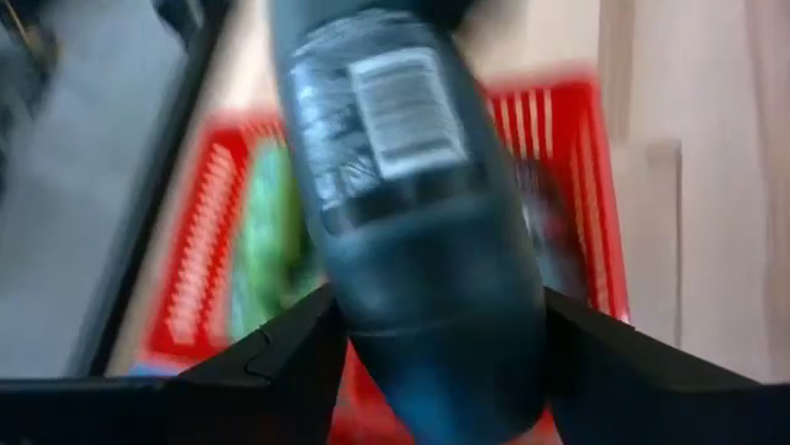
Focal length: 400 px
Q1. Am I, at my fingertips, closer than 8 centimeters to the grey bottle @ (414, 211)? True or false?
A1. true

